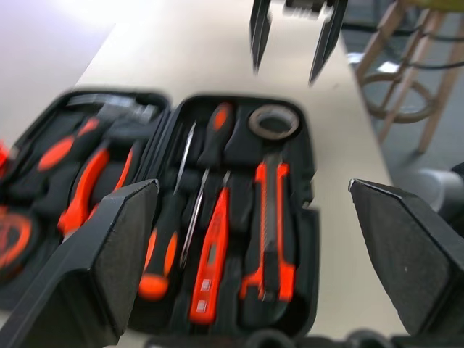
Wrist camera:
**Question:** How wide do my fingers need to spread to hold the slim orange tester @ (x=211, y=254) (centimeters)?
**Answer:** 1.7 cm

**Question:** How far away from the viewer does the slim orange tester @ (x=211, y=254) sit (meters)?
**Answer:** 0.207 m

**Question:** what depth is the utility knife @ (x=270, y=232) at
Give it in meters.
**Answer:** 0.216 m

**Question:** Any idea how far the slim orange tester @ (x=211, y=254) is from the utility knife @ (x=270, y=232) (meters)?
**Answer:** 0.047 m

